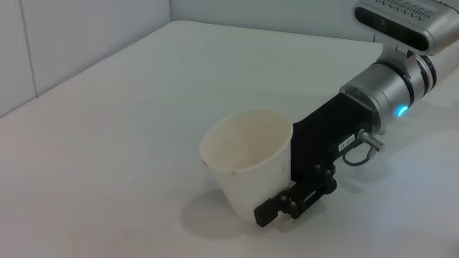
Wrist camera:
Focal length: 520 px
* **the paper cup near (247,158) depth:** 446 millimeters
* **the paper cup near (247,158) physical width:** 69 millimeters
